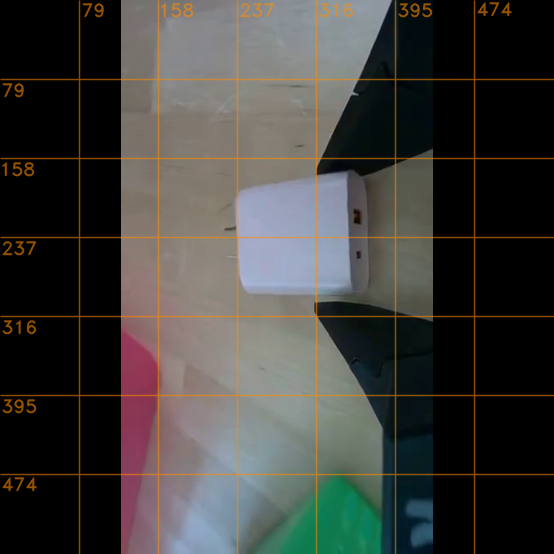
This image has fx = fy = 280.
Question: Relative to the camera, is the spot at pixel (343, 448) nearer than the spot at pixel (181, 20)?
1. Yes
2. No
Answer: 1

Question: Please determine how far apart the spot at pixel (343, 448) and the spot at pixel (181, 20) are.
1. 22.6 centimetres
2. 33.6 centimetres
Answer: 1

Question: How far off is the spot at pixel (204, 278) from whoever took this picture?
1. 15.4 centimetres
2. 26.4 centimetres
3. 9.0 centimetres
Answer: 1

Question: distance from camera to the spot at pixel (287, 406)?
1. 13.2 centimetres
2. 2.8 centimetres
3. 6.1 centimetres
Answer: 1

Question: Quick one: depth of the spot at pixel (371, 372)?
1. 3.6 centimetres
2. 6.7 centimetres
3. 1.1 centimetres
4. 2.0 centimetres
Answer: 2

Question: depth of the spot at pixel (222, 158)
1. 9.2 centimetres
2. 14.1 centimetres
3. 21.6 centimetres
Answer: 2

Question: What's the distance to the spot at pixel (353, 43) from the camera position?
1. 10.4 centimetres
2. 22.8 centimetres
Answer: 1

